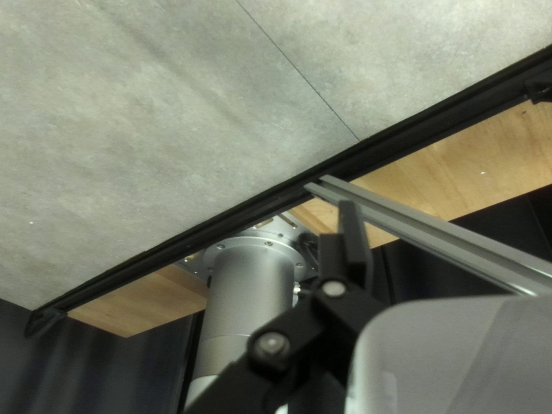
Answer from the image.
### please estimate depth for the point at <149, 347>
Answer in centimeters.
80.4 cm

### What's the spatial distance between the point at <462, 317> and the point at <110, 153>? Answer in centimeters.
36.7 cm

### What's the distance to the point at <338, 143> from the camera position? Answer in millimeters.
352 mm

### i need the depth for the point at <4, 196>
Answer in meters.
0.449 m

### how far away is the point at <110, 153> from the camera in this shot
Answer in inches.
15.2 in

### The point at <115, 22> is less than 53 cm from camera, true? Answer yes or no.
yes

